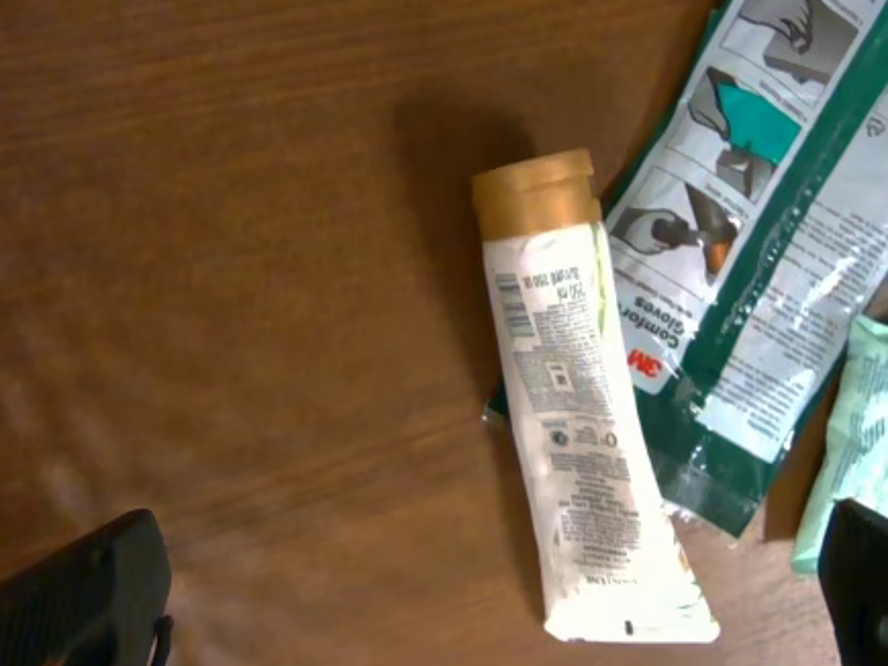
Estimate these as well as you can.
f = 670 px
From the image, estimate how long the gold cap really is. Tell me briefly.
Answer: Estimated 4.2 cm.
